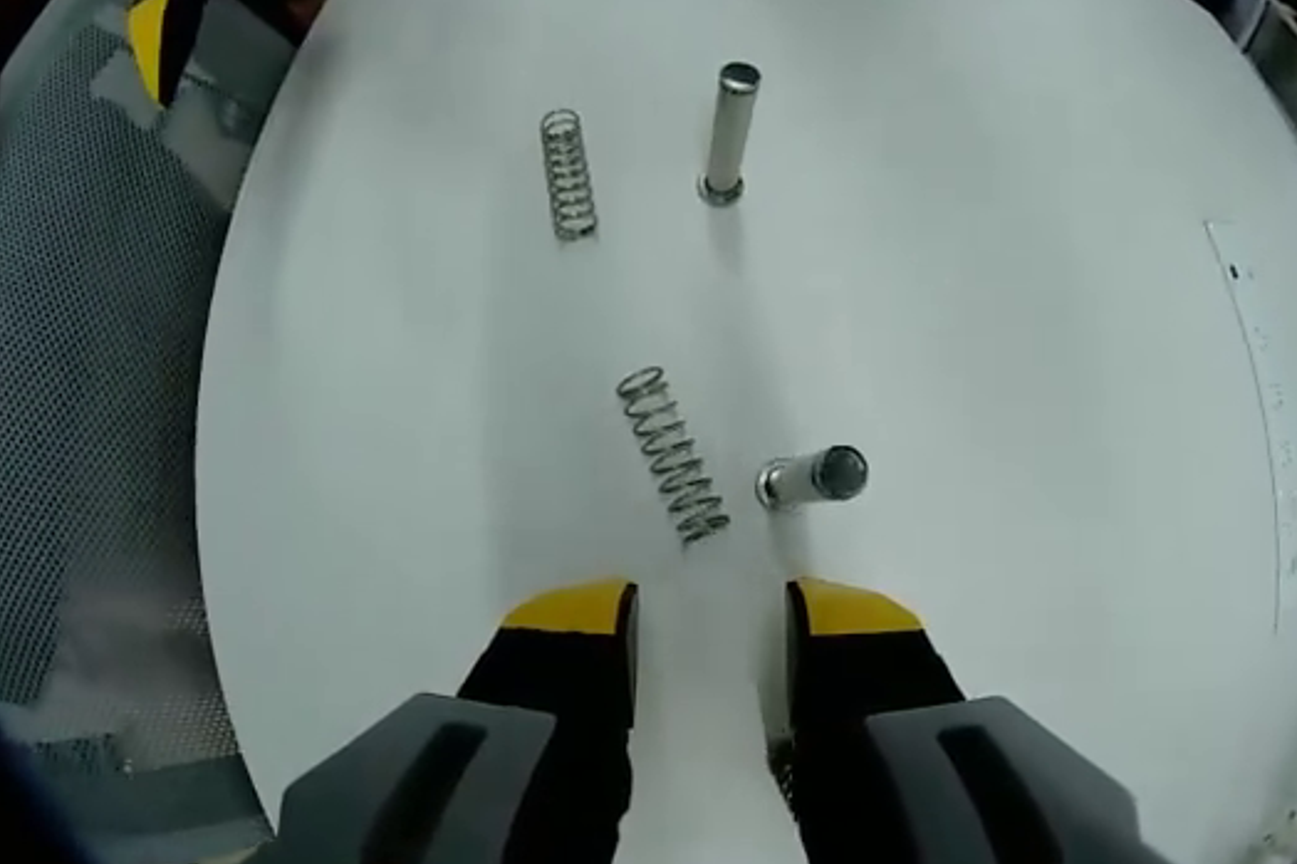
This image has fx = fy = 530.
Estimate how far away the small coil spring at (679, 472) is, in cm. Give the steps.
Actual size ≈ 5.4 cm
Edges: (635, 372), (707, 535)
Size in pixels = √((707 − 635)² + (535 − 372)²) = 178 px
Distance from the camera = focal length × actual size / size in pixels = 530 × 5.4 / 178 = 16.1 cm
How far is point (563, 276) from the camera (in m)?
0.170
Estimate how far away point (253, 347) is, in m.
0.156
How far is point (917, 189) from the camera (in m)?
0.192
